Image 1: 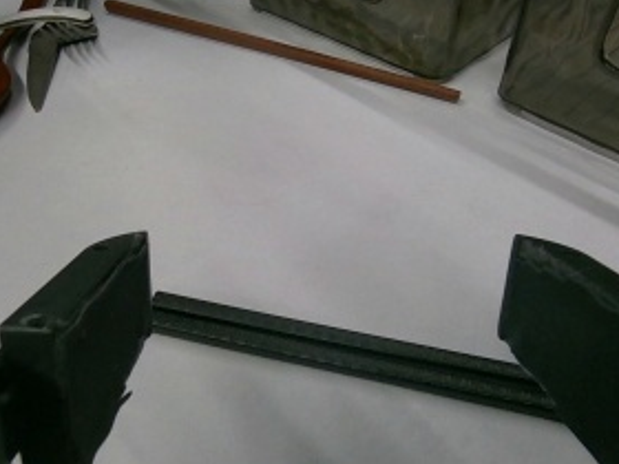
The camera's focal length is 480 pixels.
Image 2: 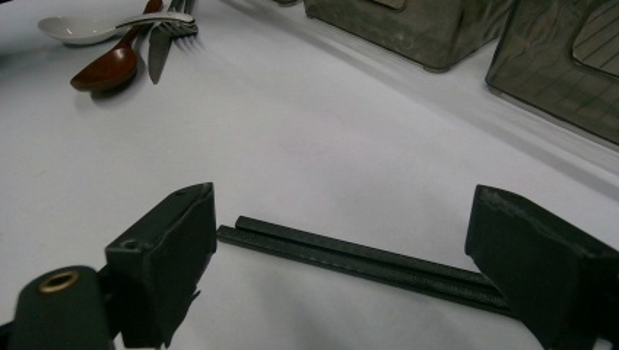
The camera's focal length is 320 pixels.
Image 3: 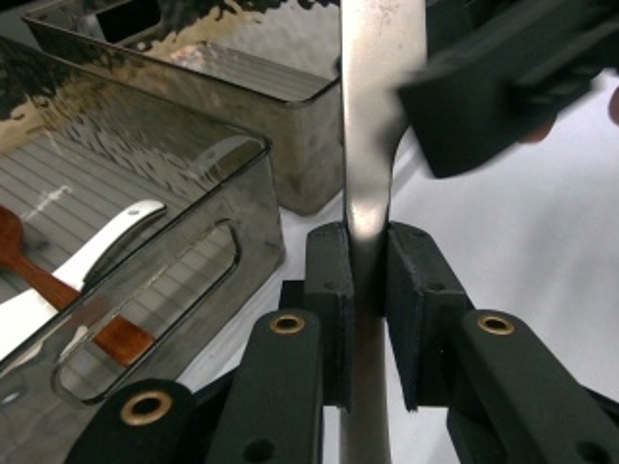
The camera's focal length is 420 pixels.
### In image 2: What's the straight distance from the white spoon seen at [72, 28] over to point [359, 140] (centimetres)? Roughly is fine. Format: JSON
{"result_cm": 30}

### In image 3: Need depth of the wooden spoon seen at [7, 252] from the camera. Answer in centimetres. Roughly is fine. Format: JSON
{"result_cm": 23}

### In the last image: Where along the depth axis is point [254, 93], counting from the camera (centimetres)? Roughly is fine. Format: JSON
{"result_cm": 21}

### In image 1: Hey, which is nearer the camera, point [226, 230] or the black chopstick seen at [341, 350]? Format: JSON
{"result": "black chopstick seen at [341, 350]"}

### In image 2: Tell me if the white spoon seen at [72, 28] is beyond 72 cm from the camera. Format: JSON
{"result": false}

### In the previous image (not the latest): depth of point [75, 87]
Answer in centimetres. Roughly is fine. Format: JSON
{"result_cm": 22}

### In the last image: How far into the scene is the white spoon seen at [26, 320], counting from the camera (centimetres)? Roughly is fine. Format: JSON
{"result_cm": 20}

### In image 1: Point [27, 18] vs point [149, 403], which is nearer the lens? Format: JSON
{"result": "point [149, 403]"}

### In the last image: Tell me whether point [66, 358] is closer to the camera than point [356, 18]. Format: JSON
{"result": false}

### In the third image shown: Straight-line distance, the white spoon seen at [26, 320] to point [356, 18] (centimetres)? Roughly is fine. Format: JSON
{"result_cm": 20}

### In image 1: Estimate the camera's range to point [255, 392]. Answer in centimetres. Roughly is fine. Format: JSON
{"result_cm": 14}

